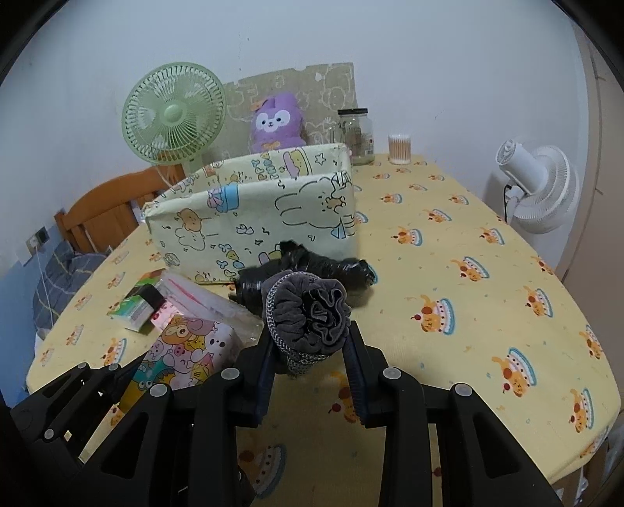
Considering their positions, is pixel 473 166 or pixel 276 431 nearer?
pixel 276 431

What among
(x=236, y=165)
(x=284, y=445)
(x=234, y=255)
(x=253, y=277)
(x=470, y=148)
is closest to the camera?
(x=284, y=445)

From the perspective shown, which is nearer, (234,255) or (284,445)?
(284,445)

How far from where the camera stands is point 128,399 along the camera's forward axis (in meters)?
0.087

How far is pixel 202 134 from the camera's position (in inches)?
15.25

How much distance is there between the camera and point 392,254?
235 millimetres

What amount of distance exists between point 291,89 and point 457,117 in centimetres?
48.4

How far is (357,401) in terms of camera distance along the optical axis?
0.245 ft

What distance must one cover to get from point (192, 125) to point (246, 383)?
1.524 ft

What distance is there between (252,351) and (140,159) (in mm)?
865

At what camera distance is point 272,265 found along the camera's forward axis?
17.7 centimetres

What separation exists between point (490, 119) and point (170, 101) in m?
0.849

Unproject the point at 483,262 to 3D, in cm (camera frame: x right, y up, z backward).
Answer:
(17.9, 0.5, -20.2)

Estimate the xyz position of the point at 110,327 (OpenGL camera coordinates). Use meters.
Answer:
(-0.234, -0.070, -0.202)

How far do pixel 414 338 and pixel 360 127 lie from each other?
488 millimetres

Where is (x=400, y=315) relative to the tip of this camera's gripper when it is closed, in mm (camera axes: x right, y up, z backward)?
(69, -1, -44)

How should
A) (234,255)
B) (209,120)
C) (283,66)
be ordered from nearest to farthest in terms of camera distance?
(234,255) < (209,120) < (283,66)

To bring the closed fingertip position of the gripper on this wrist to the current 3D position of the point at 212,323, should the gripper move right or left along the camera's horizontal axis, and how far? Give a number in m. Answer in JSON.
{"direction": "left", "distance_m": 0.055}

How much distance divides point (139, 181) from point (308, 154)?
70.9 cm

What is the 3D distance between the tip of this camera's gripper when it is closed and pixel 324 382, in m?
0.039

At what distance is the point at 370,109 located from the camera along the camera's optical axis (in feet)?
1.748

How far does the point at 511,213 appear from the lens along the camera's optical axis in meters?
0.505

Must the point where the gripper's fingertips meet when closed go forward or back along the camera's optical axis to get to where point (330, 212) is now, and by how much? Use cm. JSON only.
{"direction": "forward", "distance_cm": 4.1}

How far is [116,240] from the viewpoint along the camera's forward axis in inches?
31.16

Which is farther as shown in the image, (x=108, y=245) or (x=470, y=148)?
(x=108, y=245)

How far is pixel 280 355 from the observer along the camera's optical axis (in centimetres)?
10.3

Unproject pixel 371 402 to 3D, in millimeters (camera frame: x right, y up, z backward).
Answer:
(20, -44, -67)
